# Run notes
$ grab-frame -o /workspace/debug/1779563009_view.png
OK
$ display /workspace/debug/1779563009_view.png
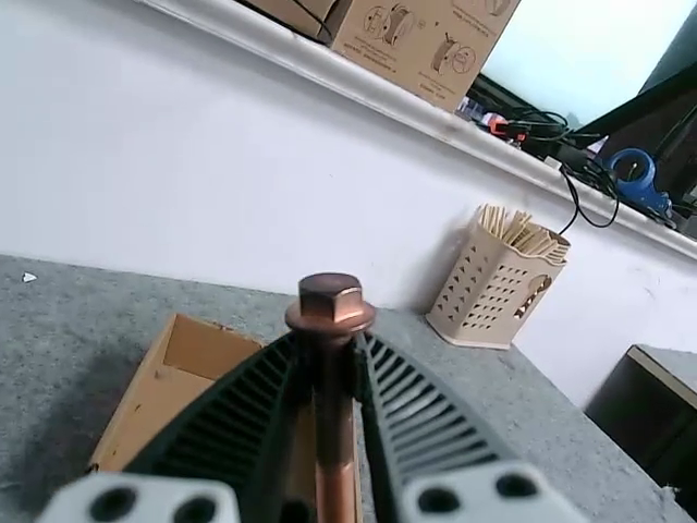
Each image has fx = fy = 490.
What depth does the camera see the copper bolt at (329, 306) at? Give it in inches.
4.4 in.
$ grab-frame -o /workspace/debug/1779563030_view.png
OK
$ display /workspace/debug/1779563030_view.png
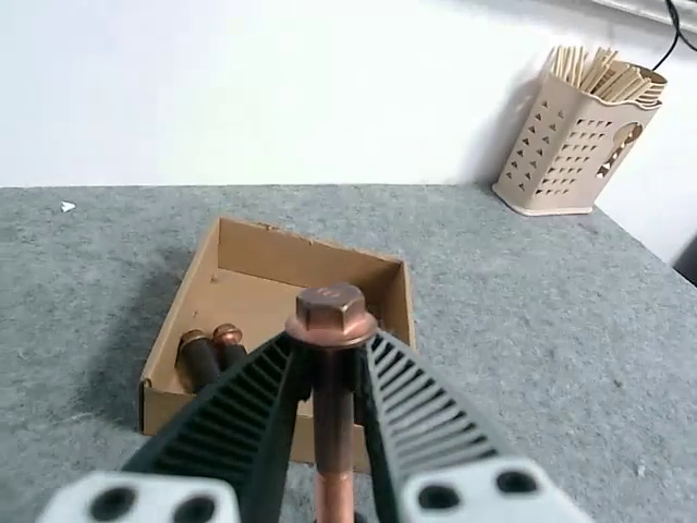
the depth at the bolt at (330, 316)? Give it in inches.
4.6 in.
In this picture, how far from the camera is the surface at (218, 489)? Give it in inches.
3.0 in.
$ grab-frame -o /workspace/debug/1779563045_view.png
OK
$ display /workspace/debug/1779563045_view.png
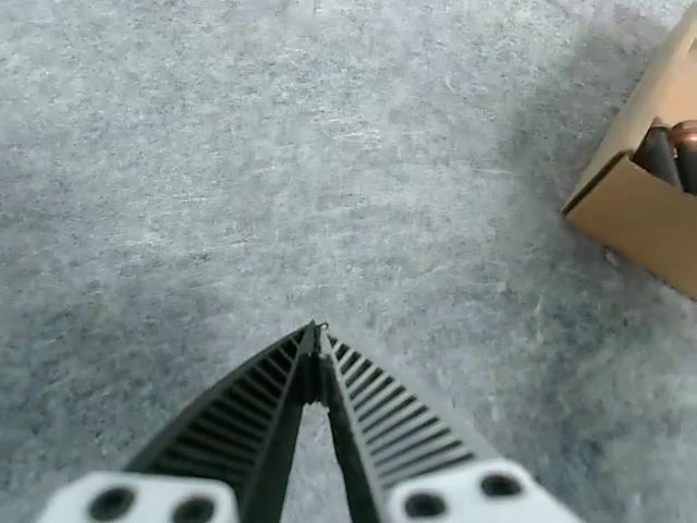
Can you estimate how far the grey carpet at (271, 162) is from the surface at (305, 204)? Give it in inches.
1.1 in.
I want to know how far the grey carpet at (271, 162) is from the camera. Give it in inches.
9.1 in.
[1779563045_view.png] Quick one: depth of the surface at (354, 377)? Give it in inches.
4.2 in.
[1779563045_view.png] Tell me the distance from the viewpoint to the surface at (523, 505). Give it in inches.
2.8 in.
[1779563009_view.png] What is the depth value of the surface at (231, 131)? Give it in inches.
18.2 in.
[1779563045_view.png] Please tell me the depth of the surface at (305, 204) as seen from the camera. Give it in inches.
8.7 in.
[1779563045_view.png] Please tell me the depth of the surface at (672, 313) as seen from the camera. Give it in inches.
8.3 in.
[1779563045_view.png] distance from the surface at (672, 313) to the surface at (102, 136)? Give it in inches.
10.5 in.
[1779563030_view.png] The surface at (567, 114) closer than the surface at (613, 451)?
No.
